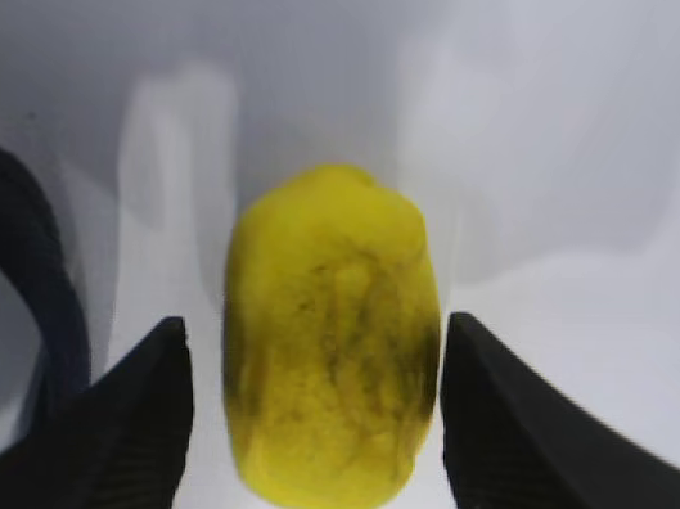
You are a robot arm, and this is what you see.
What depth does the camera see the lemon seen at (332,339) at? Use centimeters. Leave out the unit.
10.9
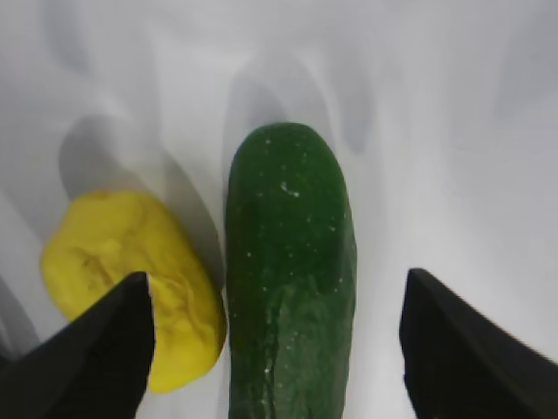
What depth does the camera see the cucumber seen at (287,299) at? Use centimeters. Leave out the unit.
13.5
